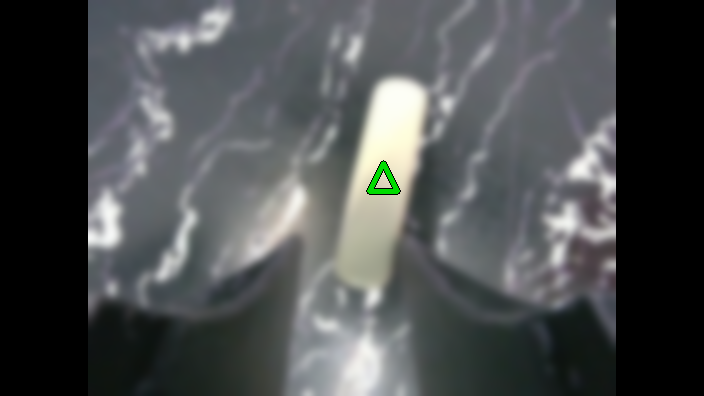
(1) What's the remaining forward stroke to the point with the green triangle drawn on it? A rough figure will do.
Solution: approximately 24 mm
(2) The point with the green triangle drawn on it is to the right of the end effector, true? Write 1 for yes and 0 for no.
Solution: 1
